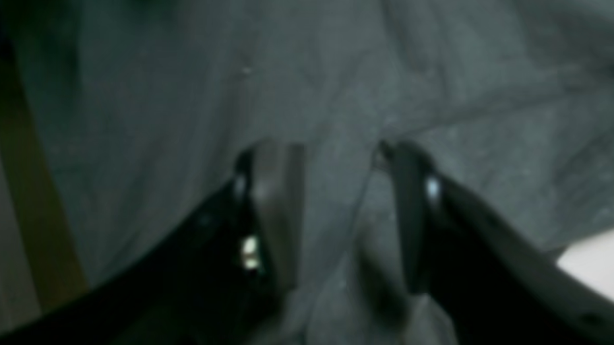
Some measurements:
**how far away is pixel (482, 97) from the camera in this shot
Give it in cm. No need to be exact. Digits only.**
16

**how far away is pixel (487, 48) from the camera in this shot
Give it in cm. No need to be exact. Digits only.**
17

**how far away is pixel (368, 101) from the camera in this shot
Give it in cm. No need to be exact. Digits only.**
18

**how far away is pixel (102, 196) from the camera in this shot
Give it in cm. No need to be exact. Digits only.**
24

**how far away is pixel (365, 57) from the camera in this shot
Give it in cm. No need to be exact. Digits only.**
19

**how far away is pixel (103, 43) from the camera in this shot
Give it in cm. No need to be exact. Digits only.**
24

